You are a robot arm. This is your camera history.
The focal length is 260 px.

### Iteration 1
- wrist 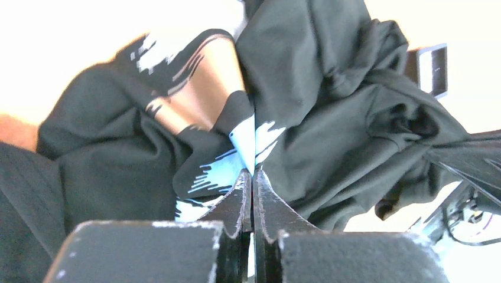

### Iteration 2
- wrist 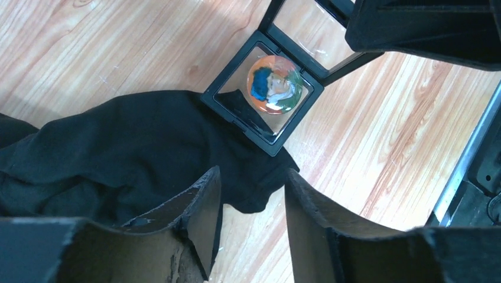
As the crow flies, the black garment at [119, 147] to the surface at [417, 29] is 15.8 cm.
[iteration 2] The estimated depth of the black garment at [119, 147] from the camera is 14.3 cm.
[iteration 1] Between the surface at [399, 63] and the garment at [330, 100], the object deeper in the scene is the surface at [399, 63].
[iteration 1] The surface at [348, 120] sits 20.7 cm from the camera.
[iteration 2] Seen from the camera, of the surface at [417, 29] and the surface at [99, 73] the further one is the surface at [99, 73].
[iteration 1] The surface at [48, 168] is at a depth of 13.0 cm.
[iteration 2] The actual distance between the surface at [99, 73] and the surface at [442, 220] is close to 33.8 cm.
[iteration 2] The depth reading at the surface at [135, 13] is 20.0 cm.
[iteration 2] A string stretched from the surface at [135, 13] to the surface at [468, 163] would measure 34.4 cm.
